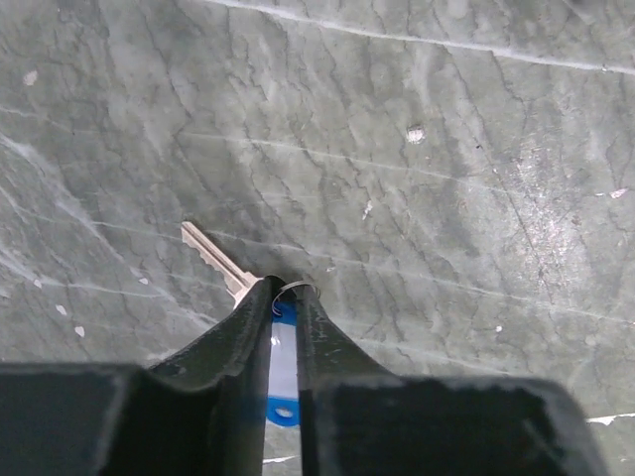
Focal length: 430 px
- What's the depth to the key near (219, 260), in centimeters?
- Approximately 15.4 centimeters.
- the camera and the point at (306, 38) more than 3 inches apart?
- Yes
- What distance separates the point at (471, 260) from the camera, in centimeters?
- About 14.9 centimeters.
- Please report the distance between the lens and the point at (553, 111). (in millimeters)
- Approximately 137 millimeters.
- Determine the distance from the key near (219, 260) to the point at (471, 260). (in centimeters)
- It comes to 8.9 centimeters.
